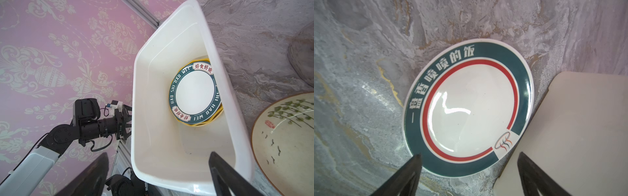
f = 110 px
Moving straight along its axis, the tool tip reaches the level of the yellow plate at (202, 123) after one hundred sixty-eight millimetres.
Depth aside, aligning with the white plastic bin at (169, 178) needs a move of twenty millimetres right and one hundred one millimetres down.
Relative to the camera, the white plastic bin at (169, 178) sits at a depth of one hundred seventy-five millimetres.
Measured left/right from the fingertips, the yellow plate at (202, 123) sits one hundred nineteen millimetres right.
